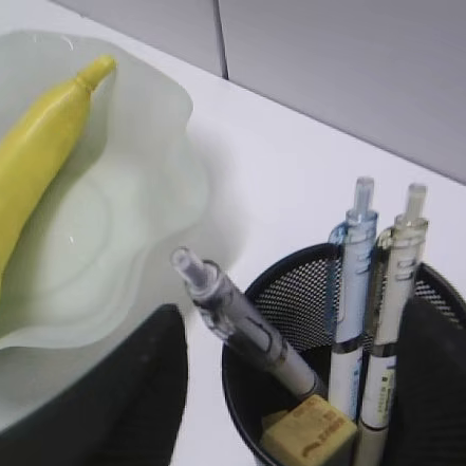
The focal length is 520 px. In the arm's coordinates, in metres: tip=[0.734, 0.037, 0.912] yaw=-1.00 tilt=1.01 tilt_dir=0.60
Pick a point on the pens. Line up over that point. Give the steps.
Pens: pixel (354, 301)
Going straight down, the gripper lands at: (302, 412)
Offset right in the image: about 0.017 m
Offset up in the image: about 0.022 m
Image right, in the arm's axes = (cos(yaw), sin(yaw)) = (cos(-1.00), sin(-1.00)) = (0.540, -0.841)
Image up, in the arm's axes = (-sin(yaw), cos(yaw)) = (0.841, 0.540)
Move = offset right * image right + offset up * image up = 0.017 * (0.540, -0.841) + 0.022 * (0.841, 0.540) = (0.028, -0.002) m
Goal = tip + move = (0.734, 0.037) + (0.028, -0.002) = (0.762, 0.035) m
Distance to move = sqrt(0.028^2 + (-0.002)^2) = 0.028 m
Already lined up (within 0.02 m)? 0.028 >= 0.02, so no
